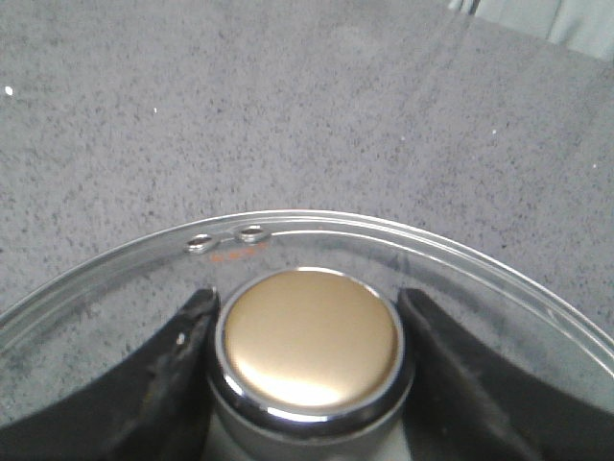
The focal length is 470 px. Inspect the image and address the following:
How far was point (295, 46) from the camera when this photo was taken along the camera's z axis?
1.372ft

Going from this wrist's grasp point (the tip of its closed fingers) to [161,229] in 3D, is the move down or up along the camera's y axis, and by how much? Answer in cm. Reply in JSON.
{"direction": "up", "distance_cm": 2.4}

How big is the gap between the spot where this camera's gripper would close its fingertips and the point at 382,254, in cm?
12.1

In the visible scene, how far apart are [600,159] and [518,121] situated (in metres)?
0.07

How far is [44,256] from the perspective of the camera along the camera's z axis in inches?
8.97

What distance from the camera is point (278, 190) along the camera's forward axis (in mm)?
287

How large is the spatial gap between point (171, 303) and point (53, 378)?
5.3cm

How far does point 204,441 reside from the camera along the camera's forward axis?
99mm

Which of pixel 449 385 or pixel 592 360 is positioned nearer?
pixel 449 385

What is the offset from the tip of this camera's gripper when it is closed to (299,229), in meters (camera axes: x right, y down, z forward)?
(-0.004, -0.024, 0.119)

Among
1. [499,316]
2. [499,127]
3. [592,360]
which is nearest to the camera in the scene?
[592,360]

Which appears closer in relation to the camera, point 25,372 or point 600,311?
point 25,372

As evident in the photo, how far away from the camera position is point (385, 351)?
91 millimetres

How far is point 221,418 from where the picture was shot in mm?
92

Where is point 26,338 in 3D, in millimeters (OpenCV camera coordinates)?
(-109, 49, 185)

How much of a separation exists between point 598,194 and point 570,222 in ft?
0.16

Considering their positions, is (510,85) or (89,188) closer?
(89,188)

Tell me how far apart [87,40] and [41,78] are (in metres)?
0.06

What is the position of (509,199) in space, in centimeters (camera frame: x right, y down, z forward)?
(13.5, -0.8, 31.8)

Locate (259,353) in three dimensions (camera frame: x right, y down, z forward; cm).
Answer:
(-0.9, 2.7, 9.0)

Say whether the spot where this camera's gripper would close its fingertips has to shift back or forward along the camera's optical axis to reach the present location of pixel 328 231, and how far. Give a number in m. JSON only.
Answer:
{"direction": "forward", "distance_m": 0.110}

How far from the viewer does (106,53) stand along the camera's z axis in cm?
36.0

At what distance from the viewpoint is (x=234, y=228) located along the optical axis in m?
0.23

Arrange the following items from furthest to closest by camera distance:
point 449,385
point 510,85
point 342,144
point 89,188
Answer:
point 510,85
point 342,144
point 89,188
point 449,385

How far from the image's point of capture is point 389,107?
374 millimetres

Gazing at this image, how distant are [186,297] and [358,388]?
0.15 m

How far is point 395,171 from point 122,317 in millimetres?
193
